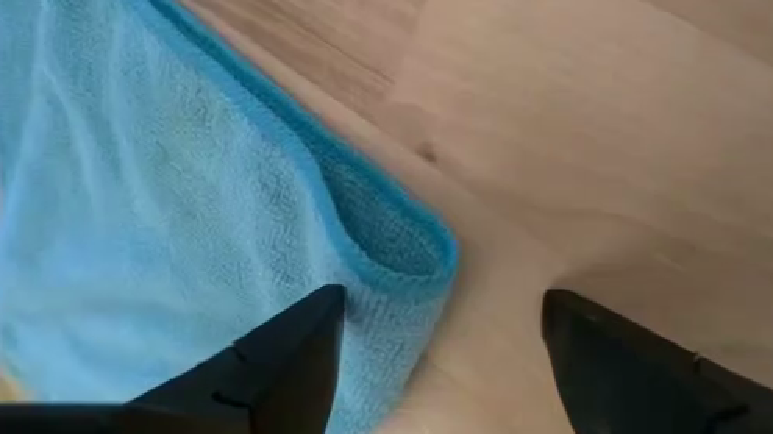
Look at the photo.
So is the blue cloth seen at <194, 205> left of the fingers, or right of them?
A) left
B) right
A
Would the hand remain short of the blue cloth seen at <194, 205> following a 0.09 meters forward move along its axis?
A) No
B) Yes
A
